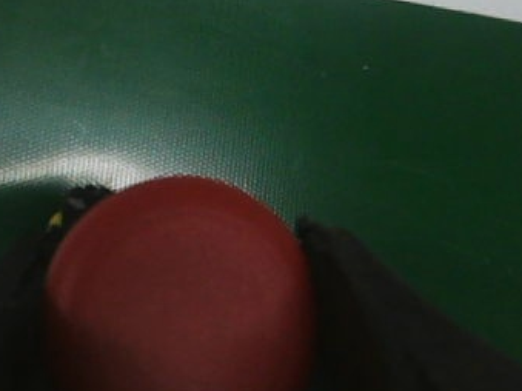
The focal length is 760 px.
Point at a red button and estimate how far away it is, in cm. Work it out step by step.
Pixel: (180, 291)
Edges: (46, 325), (313, 325)
Apparent span = 313 - 46 = 267 px
Actual span: about 3.5 cm
Depth = focal length * actual span / apparent span = 760 * 3.5 / 267 = 10.0 cm
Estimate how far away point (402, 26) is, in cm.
19.9
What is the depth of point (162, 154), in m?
0.184
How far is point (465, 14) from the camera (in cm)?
20.2
